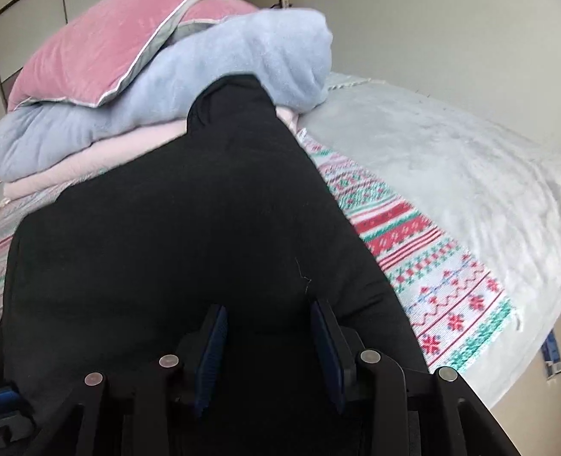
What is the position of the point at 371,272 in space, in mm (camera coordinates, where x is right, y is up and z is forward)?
(48, -23, 130)

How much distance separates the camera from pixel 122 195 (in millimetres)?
205

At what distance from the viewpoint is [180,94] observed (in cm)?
34.3

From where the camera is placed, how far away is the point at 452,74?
0.98 m

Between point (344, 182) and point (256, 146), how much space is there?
119 mm

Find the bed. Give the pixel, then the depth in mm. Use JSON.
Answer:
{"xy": [462, 181], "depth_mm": 298}

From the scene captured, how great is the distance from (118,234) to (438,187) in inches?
13.55

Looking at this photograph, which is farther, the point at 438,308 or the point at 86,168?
the point at 86,168

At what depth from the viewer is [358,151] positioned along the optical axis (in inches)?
14.47

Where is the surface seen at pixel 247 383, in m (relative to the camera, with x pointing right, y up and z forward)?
(-0.015, -0.071, 0.104)

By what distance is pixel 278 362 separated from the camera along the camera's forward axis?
0.368 ft

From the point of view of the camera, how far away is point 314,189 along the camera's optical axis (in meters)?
0.18

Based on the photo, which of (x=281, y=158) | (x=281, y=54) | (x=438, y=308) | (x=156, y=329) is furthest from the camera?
(x=281, y=54)

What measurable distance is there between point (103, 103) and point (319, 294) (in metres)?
0.43

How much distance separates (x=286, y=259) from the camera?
137 millimetres

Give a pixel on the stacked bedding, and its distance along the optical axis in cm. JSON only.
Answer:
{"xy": [185, 104], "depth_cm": 35.4}

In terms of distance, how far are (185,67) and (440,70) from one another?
4.514ft

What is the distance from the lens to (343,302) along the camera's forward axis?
0.392ft

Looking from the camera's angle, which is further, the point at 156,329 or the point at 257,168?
the point at 257,168
